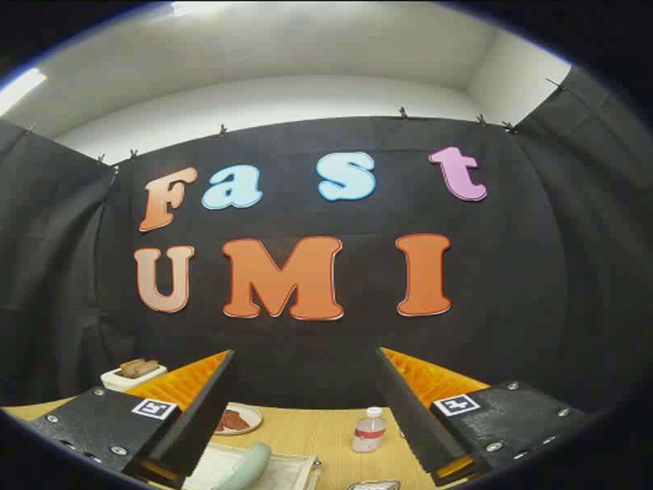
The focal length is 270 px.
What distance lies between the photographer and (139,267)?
788 mm

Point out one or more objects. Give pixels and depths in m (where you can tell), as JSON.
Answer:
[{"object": "white dish rack", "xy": [290, 479]}, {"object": "wooden table", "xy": [331, 439], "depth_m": 0.497}, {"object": "pale green plate", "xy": [245, 469]}]

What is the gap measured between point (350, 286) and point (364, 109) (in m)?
0.859

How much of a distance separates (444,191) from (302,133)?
49.5 cm

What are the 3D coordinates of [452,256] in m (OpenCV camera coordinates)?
(0.360, 0.032, 0.700)

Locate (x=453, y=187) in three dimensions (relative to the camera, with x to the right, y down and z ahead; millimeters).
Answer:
(394, -205, 744)

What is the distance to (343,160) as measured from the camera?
0.779 meters

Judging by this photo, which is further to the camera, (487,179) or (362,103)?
(362,103)

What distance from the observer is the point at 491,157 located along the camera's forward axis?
0.754 m

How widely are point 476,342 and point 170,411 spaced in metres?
0.803

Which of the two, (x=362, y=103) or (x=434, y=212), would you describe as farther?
(x=362, y=103)

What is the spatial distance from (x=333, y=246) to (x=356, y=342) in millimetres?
305

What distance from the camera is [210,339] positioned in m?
0.714

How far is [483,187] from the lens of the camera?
737 mm

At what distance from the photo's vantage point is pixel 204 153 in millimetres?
844

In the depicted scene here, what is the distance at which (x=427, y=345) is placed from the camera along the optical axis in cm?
65.5

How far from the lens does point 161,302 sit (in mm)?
758
